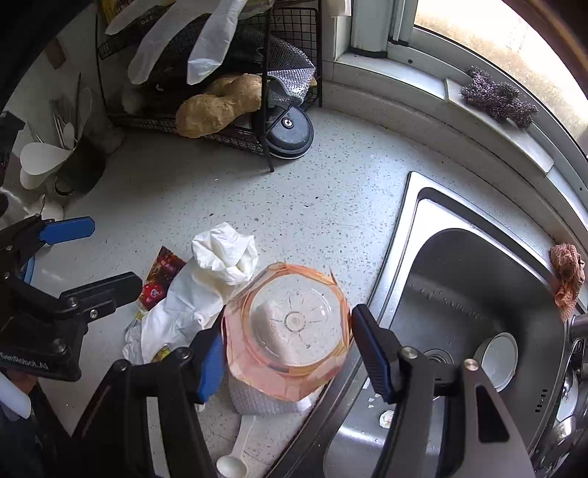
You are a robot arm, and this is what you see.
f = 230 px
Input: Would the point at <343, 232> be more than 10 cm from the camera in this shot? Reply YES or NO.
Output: YES.
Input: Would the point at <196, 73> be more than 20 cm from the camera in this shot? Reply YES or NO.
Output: NO.
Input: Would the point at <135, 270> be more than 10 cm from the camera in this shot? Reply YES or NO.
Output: YES.
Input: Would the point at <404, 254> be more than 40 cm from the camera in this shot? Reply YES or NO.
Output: NO.
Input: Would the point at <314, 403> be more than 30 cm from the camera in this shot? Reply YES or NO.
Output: NO.
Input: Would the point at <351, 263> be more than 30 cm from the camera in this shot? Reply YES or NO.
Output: NO.
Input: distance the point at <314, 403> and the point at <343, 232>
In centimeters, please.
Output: 16.2 cm.
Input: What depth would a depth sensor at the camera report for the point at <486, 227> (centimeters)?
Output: 20.6 cm.
